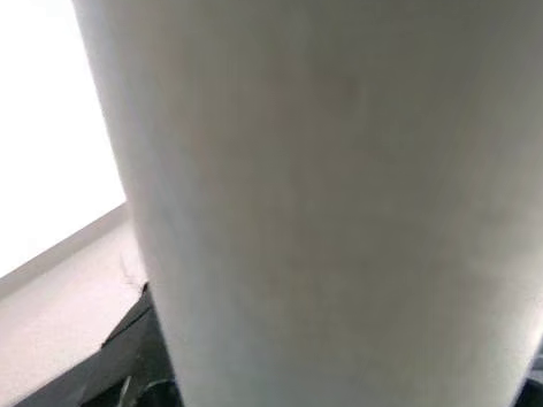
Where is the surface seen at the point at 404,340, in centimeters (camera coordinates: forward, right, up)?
(5.3, 1.5, -1.5)

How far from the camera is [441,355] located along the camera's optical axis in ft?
0.179

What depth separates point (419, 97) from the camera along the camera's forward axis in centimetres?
3.9

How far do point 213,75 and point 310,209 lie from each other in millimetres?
16

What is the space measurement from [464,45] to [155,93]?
29 millimetres

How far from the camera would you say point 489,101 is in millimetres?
40

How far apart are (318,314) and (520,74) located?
1.21 inches

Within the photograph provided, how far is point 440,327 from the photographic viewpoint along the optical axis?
0.170ft

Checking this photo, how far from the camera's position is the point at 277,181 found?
44mm

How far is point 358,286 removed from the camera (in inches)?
1.92

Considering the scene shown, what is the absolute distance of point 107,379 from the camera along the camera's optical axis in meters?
0.066

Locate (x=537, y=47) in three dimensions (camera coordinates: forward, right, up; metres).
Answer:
(0.038, 0.022, 0.013)

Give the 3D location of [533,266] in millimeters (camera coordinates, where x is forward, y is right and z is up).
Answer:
(51, 28, -7)

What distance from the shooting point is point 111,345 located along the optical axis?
0.236 ft

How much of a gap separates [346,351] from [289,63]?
0.109 feet

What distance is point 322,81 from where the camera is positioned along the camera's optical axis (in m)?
0.039

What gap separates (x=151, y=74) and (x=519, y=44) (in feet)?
0.109

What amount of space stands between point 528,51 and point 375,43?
0.013 metres
